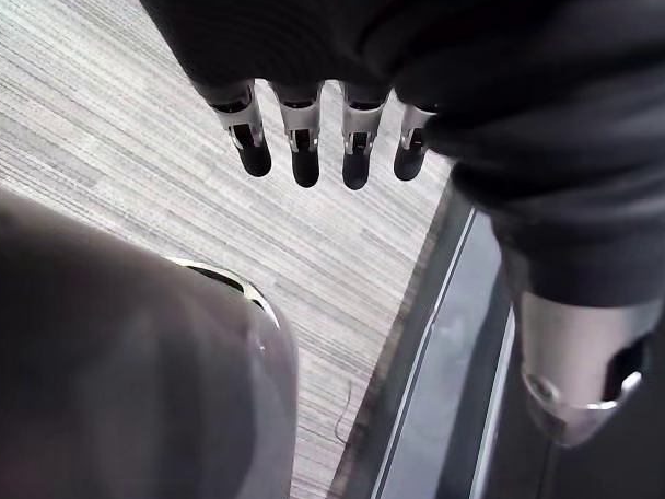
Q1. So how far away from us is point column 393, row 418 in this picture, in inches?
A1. Along the camera's viewing axis, point column 393, row 418 is 20.0 inches out.

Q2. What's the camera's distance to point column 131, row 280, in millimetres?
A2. From where the picture was taken, point column 131, row 280 is about 127 millimetres away.

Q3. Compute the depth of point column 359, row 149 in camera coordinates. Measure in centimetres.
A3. Measured from the camera, point column 359, row 149 is 15.5 centimetres away.

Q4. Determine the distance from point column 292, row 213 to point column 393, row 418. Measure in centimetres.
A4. The direct distance between point column 292, row 213 and point column 393, row 418 works out to 39.7 centimetres.

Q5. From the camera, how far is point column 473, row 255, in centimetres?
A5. Measured from the camera, point column 473, row 255 is 62.6 centimetres away.

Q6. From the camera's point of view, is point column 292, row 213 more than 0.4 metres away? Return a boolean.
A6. true

